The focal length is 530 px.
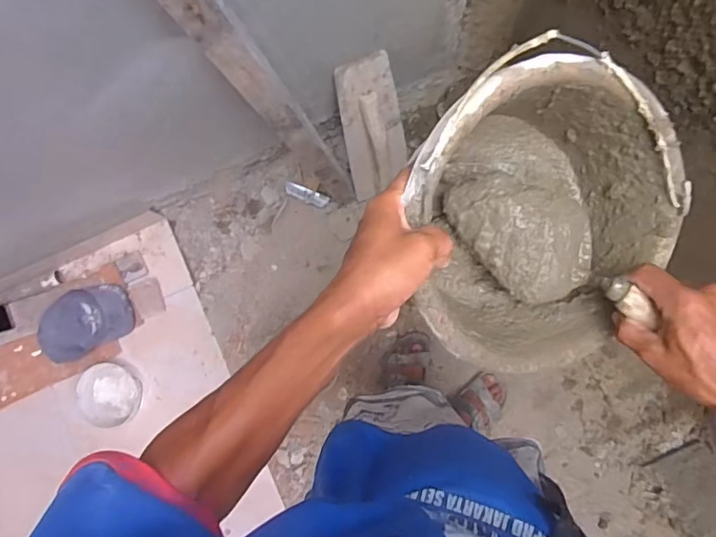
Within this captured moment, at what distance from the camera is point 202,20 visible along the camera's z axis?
1.989ft

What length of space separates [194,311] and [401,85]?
0.789 m

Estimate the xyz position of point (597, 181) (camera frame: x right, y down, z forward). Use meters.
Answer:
(0.225, -0.081, 0.502)

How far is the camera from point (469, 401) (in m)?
1.275

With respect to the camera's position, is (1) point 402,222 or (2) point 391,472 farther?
(2) point 391,472

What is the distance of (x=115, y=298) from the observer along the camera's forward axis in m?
1.366

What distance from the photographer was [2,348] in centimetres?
137.6

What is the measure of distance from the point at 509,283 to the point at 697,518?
1164mm

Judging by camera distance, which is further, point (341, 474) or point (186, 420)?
point (341, 474)

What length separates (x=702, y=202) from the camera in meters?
0.840

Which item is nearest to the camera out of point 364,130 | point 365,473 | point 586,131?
point 586,131

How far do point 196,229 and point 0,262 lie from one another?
1.553 feet

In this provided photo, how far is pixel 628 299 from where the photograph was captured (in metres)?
0.429

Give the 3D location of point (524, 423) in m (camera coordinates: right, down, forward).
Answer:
(0.413, 0.383, 1.304)

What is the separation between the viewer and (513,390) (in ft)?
4.331

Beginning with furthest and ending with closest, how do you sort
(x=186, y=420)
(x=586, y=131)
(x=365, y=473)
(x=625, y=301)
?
(x=365, y=473) → (x=586, y=131) → (x=625, y=301) → (x=186, y=420)

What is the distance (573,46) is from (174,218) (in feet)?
3.982

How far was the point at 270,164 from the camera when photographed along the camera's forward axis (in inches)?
53.90

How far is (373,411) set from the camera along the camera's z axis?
0.801 metres

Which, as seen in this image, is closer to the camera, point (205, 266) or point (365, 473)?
point (365, 473)

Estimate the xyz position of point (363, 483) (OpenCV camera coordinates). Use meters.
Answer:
(0.005, 0.211, 0.513)

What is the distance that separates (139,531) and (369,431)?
0.376 metres

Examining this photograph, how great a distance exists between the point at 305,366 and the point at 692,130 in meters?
0.725
